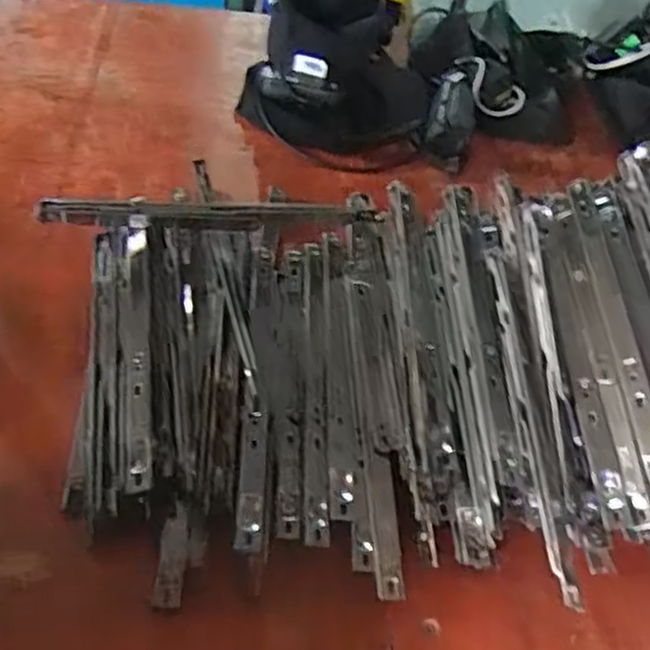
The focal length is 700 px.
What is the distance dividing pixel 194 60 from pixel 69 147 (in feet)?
0.76

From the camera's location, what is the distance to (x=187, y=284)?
2.058 feet

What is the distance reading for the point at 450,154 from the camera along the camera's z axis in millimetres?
838

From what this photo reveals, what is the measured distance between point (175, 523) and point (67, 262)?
0.28 meters

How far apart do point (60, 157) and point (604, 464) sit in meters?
0.64

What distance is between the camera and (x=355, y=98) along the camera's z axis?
0.88 metres

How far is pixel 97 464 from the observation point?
0.52m

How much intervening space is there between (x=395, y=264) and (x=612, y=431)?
0.23 meters

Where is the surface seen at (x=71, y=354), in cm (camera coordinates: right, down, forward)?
(-22.0, 2.6, 60.0)

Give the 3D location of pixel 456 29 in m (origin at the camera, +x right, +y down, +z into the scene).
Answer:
(0.179, -0.403, 0.987)

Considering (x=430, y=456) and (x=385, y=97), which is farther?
(x=385, y=97)

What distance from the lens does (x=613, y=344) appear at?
0.55 meters

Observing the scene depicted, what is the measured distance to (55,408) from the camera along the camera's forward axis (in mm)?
559

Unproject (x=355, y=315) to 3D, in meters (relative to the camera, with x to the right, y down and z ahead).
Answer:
(0.026, -0.007, 0.620)

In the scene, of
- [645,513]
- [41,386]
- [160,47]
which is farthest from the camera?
[160,47]

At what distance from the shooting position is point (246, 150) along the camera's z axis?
83.1cm

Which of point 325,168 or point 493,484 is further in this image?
point 325,168

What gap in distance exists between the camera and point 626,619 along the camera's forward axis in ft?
1.65

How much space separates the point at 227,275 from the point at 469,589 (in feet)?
1.04

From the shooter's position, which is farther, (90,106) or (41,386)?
(90,106)

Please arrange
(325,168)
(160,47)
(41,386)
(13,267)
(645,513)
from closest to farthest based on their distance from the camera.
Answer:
(645,513) < (41,386) < (13,267) < (325,168) < (160,47)

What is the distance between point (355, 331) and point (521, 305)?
5.59 inches

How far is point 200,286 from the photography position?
0.63 m
